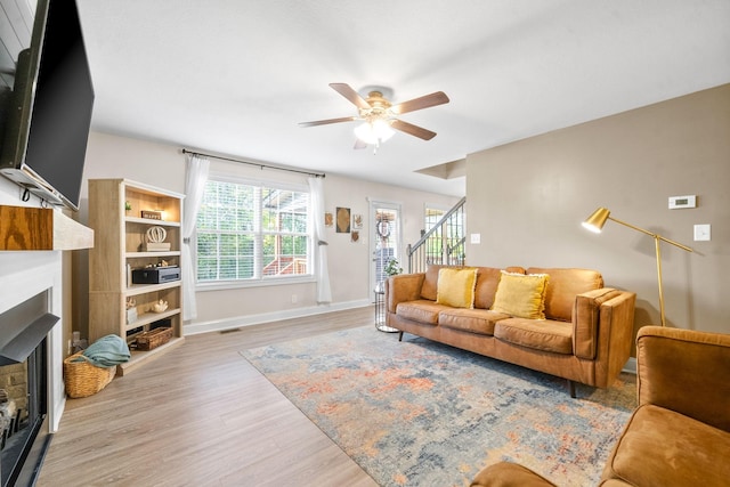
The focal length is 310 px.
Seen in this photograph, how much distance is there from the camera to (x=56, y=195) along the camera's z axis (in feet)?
4.49

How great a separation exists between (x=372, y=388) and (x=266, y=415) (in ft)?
2.60

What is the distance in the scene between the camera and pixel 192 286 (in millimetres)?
3830

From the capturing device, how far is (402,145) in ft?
12.4

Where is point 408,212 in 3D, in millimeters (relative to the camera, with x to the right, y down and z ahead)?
(930, -652, 6523)

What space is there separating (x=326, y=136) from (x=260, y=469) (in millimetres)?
2999

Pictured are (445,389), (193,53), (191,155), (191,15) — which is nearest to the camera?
(191,15)

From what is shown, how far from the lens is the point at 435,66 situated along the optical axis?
211 centimetres

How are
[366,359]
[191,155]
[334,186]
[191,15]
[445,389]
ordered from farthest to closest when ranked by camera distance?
[334,186], [191,155], [366,359], [445,389], [191,15]

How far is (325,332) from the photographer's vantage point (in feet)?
12.9

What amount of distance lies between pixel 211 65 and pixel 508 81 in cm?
213

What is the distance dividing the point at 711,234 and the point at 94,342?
5.25 m

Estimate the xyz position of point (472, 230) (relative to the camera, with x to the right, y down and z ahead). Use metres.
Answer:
(1.42, -0.17, 4.06)

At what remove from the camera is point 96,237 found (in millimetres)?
2807

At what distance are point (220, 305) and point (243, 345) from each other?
3.06 feet

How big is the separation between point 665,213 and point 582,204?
0.62 meters

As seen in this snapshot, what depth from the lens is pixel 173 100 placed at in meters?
2.62

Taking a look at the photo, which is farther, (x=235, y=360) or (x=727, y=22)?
(x=235, y=360)

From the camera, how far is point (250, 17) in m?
1.68

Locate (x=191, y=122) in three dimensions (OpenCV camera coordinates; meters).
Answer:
(-1.74, -1.21, 3.07)

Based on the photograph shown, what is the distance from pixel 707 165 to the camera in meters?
2.46

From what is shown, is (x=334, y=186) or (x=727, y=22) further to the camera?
(x=334, y=186)

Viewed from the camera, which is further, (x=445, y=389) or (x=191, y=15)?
(x=445, y=389)
